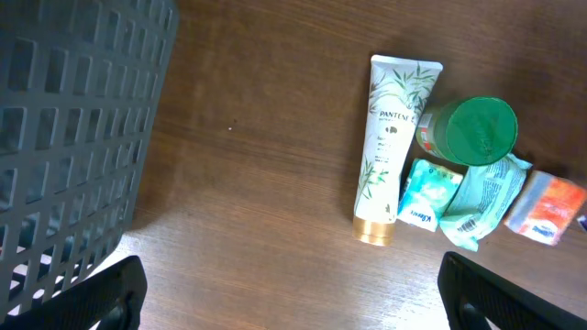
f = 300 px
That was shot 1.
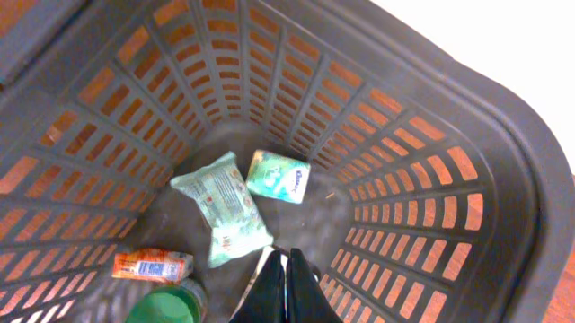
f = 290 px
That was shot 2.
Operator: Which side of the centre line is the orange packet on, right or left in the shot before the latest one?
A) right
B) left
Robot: A)
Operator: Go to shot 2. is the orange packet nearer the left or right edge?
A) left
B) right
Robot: A)
